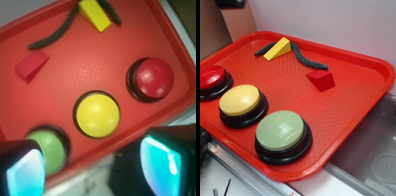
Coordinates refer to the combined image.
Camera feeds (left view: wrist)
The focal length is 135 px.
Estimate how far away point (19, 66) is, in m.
0.244
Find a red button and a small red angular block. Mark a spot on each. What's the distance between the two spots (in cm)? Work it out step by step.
Red button: pixel (152, 78), depth ≈ 23.4 cm
Small red angular block: pixel (31, 66), depth ≈ 24.6 cm
Offset in the image plane ≈ 22.1 cm
Depth offset = 24.6 − 23.4 = 1.2 cm
Distance = √(offset in the image plane² + depth offset²) = √(22.1² + 1.2²) = 22.1 cm
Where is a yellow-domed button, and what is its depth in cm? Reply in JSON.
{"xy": [97, 115], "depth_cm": 22.1}
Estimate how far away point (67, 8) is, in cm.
26.6
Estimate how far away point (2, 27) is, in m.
0.246
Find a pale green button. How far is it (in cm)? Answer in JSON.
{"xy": [51, 149], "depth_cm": 20.9}
